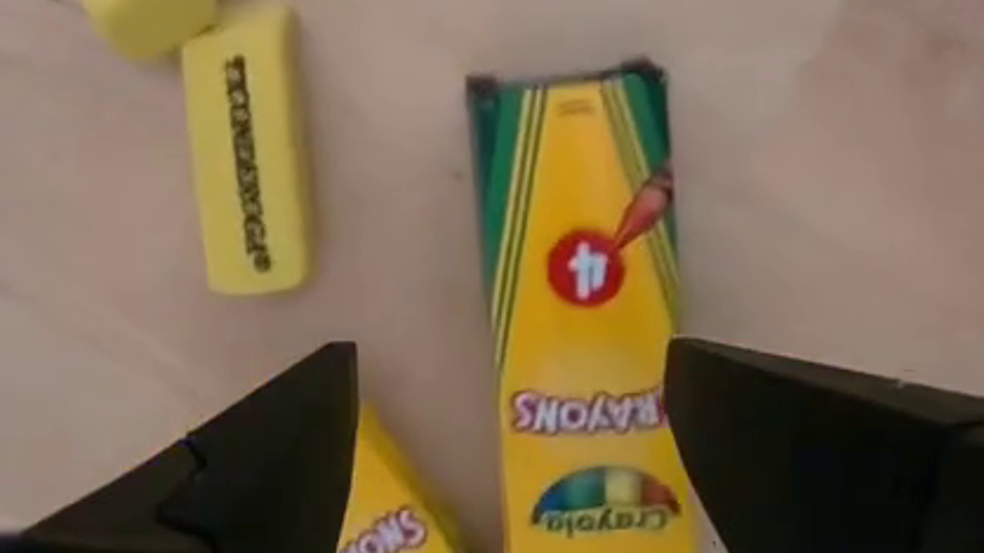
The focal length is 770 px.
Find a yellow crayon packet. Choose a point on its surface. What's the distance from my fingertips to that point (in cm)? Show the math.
Where the fingertips would meet: at (526, 377), depth ≈ 10.9 cm
Yellow crayon packet: at (582, 368), depth ≈ 14.6 cm
Forward = object depth − fingertip depth = 14.6 − 10.9 = 3.7 cm
Right of the fingertips ≈ 1.4 cm
Down from the fingertips ≈ 0.5 cm
Straight-line distance = √(forward² + right² + down²) = √(3.7² + 1.4² + 0.5²) = 4.0 cm
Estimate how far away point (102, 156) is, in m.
0.17
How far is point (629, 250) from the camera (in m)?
0.14
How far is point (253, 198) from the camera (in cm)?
15.2
